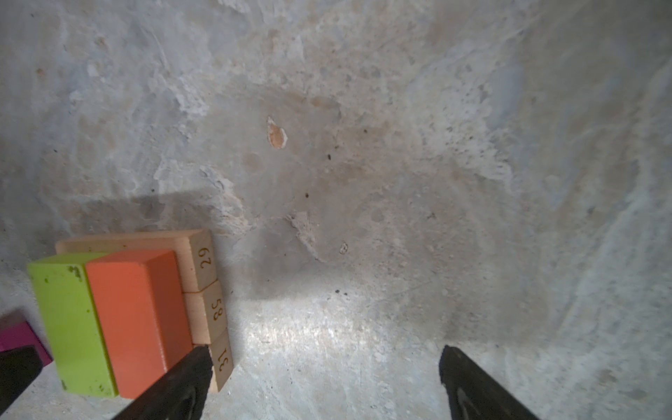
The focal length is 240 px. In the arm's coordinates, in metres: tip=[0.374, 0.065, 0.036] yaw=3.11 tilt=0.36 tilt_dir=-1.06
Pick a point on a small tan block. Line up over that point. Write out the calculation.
Small tan block: pixel (204, 303)
Spot straight below the gripper: (329, 329)
Gap right in the image ≈ -0.054 m
Gap up in the image ≈ 0.014 m
Image right, in the arm's axes = (cos(yaw), sin(yaw)) = (cos(3.11), sin(3.11)) = (-1.000, 0.032)
Image up, in the arm's axes = (-sin(yaw), cos(yaw)) = (-0.032, -1.000)
Move = gap right · image right + gap up · image up = -0.054 · (-1.000, 0.032) + 0.014 · (-0.032, -1.000) = (0.054, -0.016) m
New position = tip + move = (0.374, 0.065) + (0.054, -0.016) = (0.428, 0.049) m
Length of the move = √(0.054² + (-0.016)²) = 0.056 m
Lined up before moving (within 0.02 m)? 0.056 ≥ 0.02, so no
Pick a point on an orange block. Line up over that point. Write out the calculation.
Orange block: pixel (134, 279)
Spot straight below the gripper: (329, 329)
Gap right in the image ≈ -0.071 m
Gap up in the image ≈ 0.031 m
Image right, in the arm's axes = (cos(yaw), sin(yaw)) = (cos(3.11), sin(3.11)) = (-1.000, 0.032)
Image up, in the arm's axes = (-sin(yaw), cos(yaw)) = (-0.032, -1.000)
Move = gap right · image right + gap up · image up = -0.071 · (-1.000, 0.032) + 0.031 · (-0.032, -1.000) = (0.070, -0.033) m
New position = tip + move = (0.374, 0.065) + (0.070, -0.033) = (0.444, 0.032) m
Length of the move = √(0.070² + (-0.033)²) = 0.077 m
Lined up before moving (within 0.02 m)? 0.077 ≥ 0.02, so no
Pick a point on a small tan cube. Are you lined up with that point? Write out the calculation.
Small tan cube: pixel (220, 347)
Spot straight below the gripper: (329, 329)
Gap right in the image ≈ -0.054 m
Gap up in the image ≈ -0.011 m
Image right, in the arm's axes = (cos(yaw), sin(yaw)) = (cos(3.11), sin(3.11)) = (-1.000, 0.032)
Image up, in the arm's axes = (-sin(yaw), cos(yaw)) = (-0.032, -1.000)
Move = gap right · image right + gap up · image up = -0.054 · (-1.000, 0.032) + (-0.011) · (-0.032, -1.000) = (0.054, 0.009) m
New position = tip + move = (0.374, 0.065) + (0.054, 0.009) = (0.428, 0.074) m
Length of the move = √(0.054² + 0.009²) = 0.055 m
Lined up (within 0.02 m)? 0.055 ≥ 0.02, so no
